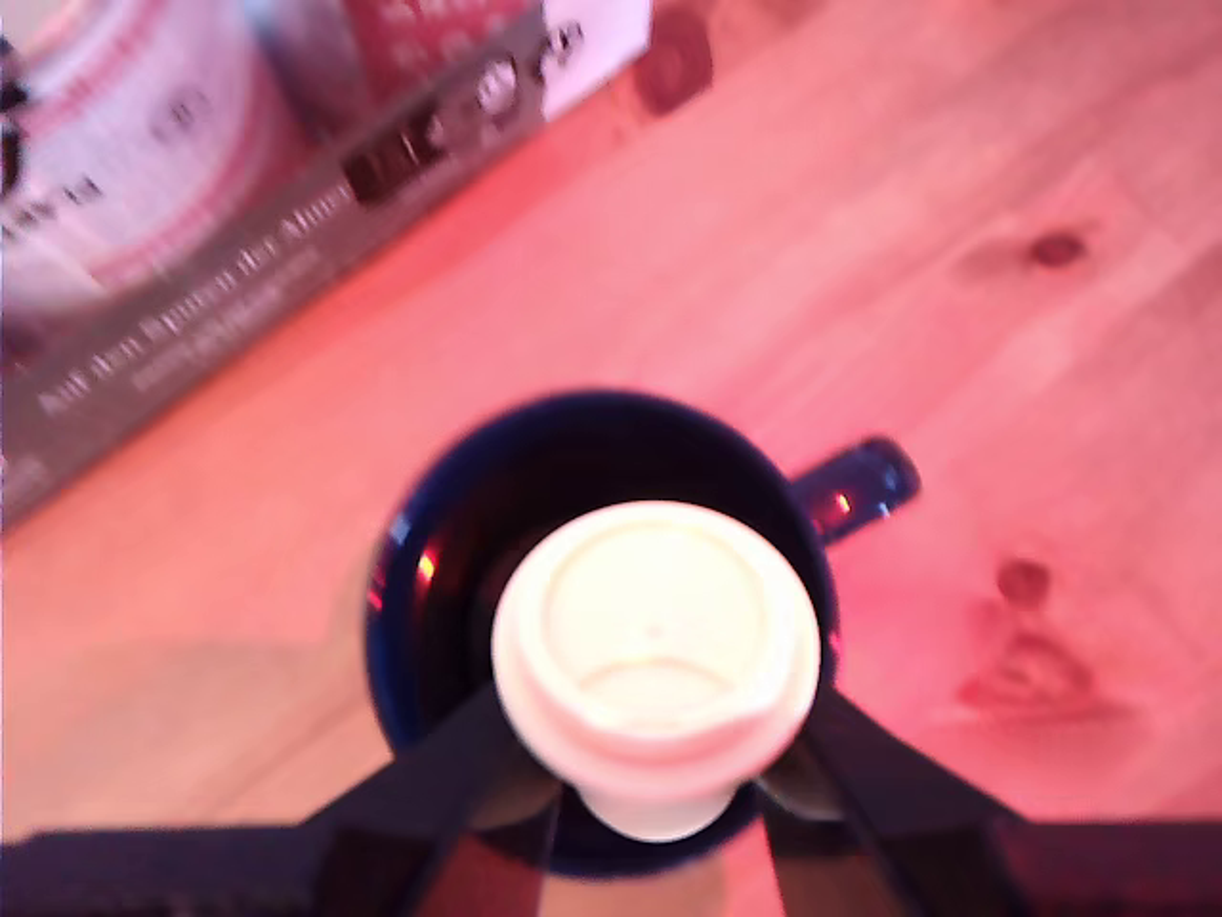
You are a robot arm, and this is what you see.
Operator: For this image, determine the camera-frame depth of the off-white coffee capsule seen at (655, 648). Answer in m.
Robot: 0.094
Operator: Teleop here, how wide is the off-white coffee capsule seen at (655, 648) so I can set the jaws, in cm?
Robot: 3.5
